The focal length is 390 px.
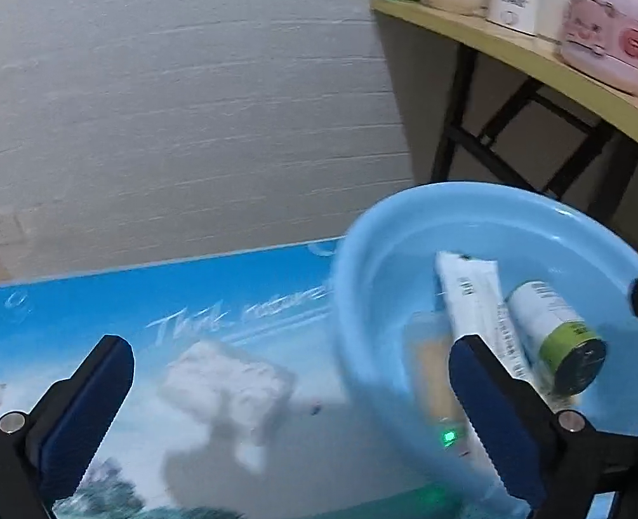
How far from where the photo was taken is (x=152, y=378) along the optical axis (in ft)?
0.816

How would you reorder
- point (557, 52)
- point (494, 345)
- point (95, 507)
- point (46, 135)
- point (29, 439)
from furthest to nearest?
1. point (46, 135)
2. point (557, 52)
3. point (494, 345)
4. point (95, 507)
5. point (29, 439)

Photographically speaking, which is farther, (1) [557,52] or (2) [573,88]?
(1) [557,52]

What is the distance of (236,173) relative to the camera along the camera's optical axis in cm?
79.0

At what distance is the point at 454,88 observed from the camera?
0.681m

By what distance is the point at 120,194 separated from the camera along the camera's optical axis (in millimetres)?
738

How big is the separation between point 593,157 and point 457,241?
0.395m

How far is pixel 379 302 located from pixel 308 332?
0.234 feet

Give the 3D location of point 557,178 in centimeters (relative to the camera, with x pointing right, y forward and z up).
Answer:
(37.5, 51.8, 11.6)

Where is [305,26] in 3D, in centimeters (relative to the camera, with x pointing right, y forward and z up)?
(-2.0, 62.3, 42.3)

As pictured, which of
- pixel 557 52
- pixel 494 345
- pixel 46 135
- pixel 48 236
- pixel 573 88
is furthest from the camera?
pixel 48 236

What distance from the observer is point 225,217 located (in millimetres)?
856

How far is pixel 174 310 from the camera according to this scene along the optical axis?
0.298 meters

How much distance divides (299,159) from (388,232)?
0.596 m

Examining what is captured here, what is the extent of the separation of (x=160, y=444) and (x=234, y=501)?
60mm

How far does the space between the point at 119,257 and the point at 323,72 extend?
2.052 ft

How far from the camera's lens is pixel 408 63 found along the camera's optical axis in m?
0.725

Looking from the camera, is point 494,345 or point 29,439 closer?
point 29,439

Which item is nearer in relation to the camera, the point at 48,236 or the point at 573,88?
the point at 573,88

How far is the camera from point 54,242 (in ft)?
2.490

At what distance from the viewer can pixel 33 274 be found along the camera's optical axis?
79.6 cm

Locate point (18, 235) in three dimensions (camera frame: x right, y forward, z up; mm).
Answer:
(-699, 712, 40)

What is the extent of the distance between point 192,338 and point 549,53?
461 millimetres
